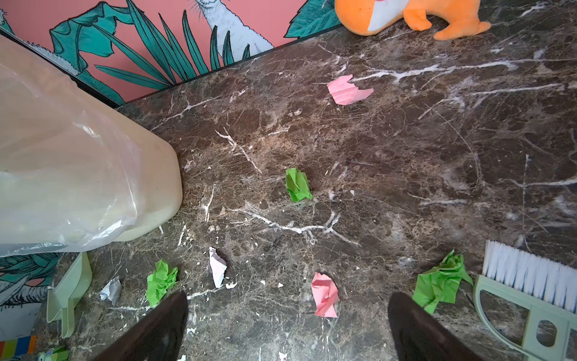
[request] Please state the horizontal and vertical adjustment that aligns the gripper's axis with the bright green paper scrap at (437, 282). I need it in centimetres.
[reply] right 16 centimeters and down 10 centimeters
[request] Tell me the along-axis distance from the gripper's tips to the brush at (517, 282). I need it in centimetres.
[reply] about 8 centimeters
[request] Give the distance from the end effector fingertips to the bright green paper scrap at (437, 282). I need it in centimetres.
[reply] about 21 centimeters
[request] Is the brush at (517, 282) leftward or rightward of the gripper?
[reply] right
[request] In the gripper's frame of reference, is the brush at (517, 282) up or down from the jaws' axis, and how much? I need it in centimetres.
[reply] down 8 centimeters
